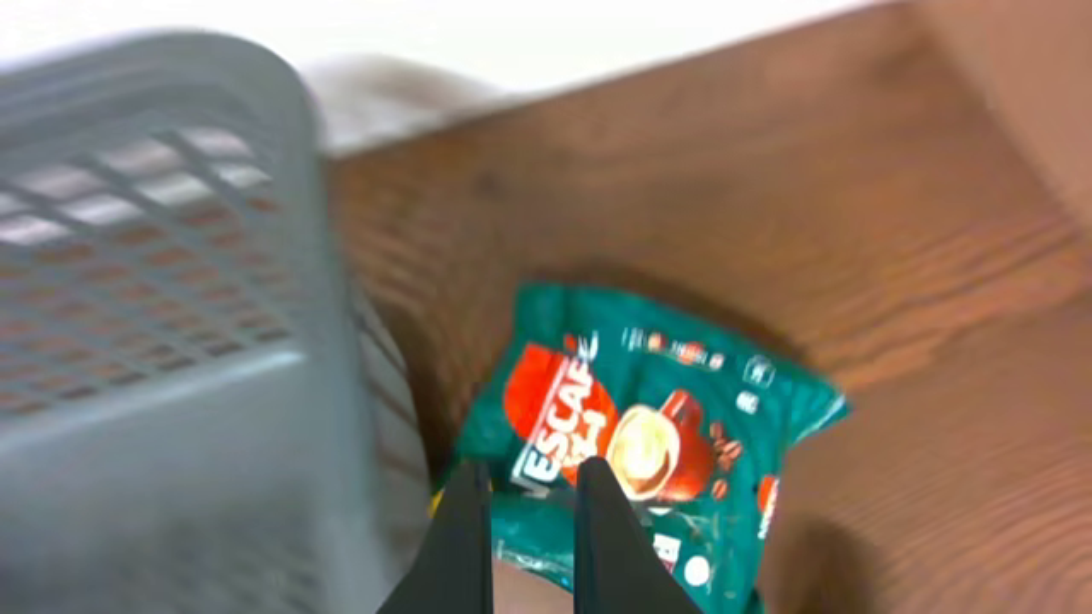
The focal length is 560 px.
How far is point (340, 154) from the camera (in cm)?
52.9
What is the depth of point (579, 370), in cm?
38.6
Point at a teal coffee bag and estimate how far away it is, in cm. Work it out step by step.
Position in the image: (627, 384)
Edge pixels: (484, 390), (772, 512)
Apparent size = sqrt((772 - 484)**2 + (512 - 390)**2) = 313 px
Physical size ~ 20.6 cm
Distance from the camera = focal length * physical size / apparent size = 560 * 20.6 / 313 = 36.9 cm
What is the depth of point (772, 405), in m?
0.346
